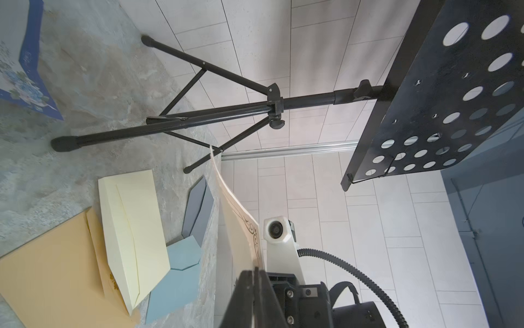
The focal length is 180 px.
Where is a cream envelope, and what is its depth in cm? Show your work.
Position in the image: (133, 233)
Edges: (121, 174), (145, 296)
Size in the image = √((145 − 121)² + (296 − 174)²) = 124 px
Physical size ≈ 22.3 cm
Distance from the camera = focal length × physical size ÷ size in the image = 180 × 22.3 ÷ 124 = 32.4 cm
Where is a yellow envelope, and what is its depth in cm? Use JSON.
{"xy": [53, 290], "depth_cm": 21.8}
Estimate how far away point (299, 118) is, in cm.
67.7
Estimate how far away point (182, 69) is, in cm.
47.6
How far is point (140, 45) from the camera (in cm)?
38.4
